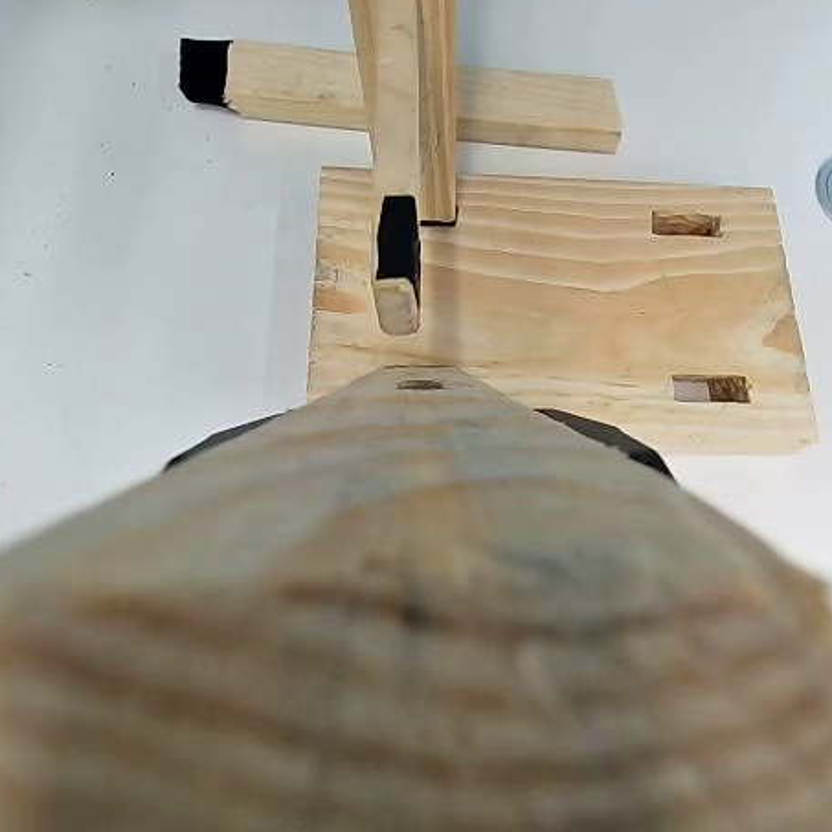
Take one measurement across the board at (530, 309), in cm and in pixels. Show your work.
Real size ≈ 21.7 cm
Endpoints: (313, 298), (796, 324)
Apparent size = √((796 − 313)² + (324 − 298)²) = 484 px
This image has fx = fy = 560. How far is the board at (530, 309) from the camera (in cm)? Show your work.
Distance = focal length × real size ÷ apparent size = 560 × 21.7 ÷ 484 = 25.1 cm
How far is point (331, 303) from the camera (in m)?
0.224
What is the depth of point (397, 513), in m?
0.061
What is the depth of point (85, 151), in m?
0.302
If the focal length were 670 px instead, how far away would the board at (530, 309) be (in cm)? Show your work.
Distance = focal length × real size ÷ apparent size = 670 × 21.7 ÷ 484 = 30.0 cm
